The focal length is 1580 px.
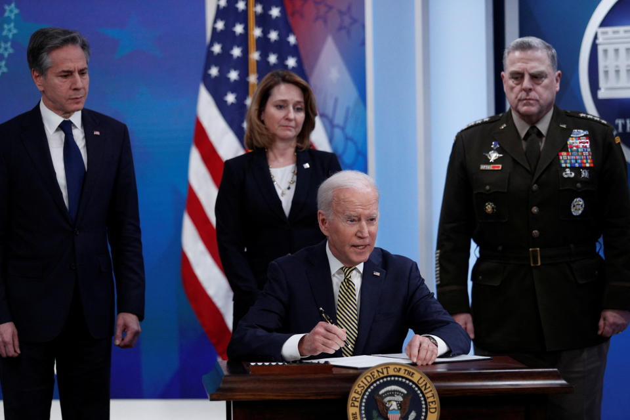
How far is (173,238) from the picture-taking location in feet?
30.0

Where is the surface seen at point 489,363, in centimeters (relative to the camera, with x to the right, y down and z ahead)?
(45, 40, 412)

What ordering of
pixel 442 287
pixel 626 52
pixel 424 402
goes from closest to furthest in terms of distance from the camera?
pixel 424 402 < pixel 442 287 < pixel 626 52

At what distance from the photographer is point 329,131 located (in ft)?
29.7

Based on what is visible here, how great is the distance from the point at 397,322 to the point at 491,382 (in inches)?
49.5

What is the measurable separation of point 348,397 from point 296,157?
344cm

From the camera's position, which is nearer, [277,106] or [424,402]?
[424,402]

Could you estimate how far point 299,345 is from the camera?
178 inches

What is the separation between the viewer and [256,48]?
29.5 feet

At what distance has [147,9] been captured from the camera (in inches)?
360

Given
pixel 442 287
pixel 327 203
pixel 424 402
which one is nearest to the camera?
pixel 424 402

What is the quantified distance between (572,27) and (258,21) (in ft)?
5.83

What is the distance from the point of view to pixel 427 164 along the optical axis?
9.00m

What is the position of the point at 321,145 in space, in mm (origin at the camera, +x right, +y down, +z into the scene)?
(39, -368, 9003)

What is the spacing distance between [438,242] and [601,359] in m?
0.82

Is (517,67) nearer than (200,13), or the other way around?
(517,67)

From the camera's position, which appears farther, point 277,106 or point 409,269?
point 277,106

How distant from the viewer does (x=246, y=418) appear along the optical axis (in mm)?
3664

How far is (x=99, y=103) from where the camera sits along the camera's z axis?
9166mm

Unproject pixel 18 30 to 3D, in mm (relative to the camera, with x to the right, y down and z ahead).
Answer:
(-1707, -1034, 9104)

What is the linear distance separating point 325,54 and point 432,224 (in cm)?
116

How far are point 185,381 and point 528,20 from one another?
112 inches

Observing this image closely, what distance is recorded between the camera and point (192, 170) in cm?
891
